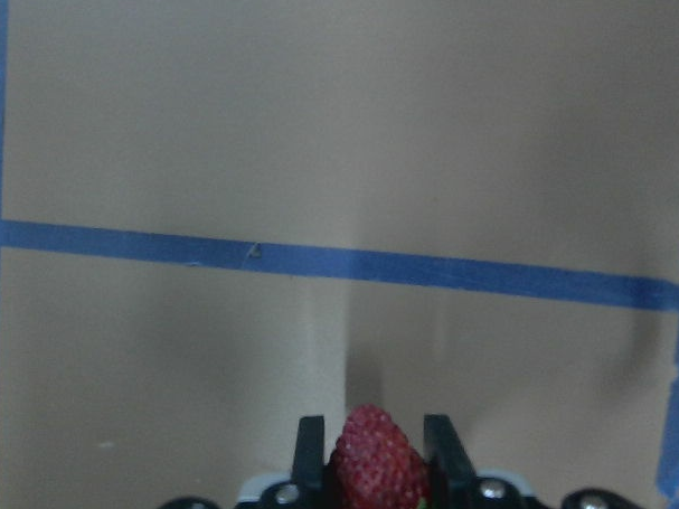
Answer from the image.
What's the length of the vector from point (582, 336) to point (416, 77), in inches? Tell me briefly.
In the real scene, point (582, 336) and point (416, 77) are separated by 3.7 inches, point to point.
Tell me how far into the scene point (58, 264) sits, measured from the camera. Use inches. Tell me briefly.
The camera sees point (58, 264) at a depth of 7.2 inches.
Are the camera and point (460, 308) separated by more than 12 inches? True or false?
false
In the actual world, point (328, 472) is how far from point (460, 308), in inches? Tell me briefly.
A string stretched from point (328, 472) to point (460, 308) would measure 2.5 inches.
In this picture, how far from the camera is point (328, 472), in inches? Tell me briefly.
The depth of point (328, 472) is 5.6 inches.
